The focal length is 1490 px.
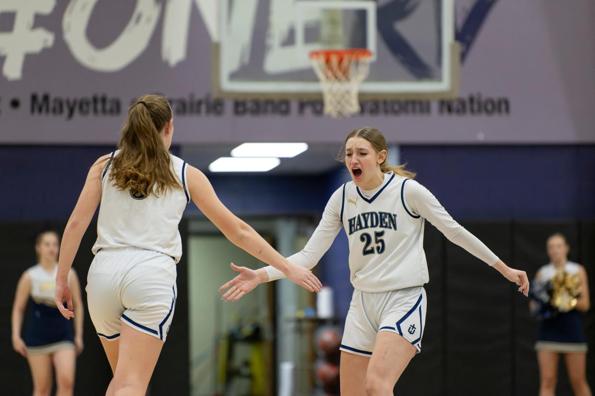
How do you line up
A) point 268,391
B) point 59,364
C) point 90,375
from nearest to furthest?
point 59,364
point 90,375
point 268,391

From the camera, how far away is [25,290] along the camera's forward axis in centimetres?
1725

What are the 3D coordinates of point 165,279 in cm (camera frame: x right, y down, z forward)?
(-65, 40, 729)

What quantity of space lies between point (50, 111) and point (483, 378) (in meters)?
7.02

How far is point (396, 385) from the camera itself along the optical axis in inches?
801

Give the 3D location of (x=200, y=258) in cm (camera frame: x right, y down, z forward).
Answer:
(-189, 119, 2919)

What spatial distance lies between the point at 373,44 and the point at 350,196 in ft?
33.9

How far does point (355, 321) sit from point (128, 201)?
7.63ft

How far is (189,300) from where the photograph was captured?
20344mm

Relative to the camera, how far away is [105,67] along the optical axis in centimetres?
2056

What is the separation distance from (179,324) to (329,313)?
4.65 metres

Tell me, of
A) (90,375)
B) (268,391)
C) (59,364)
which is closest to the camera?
(59,364)

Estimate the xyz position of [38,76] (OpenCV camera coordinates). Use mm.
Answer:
(-3552, -1663, 20359)

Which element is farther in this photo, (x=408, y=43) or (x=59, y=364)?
(x=408, y=43)

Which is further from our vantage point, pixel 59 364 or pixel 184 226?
pixel 184 226

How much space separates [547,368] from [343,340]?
9019 millimetres

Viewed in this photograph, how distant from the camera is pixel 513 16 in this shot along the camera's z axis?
21.6 m

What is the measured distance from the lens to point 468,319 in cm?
2066

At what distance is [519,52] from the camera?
21.6 metres

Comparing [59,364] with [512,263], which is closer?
[59,364]

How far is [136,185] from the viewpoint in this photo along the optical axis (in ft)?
23.9

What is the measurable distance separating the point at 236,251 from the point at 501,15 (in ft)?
30.3

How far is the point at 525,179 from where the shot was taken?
71.2ft
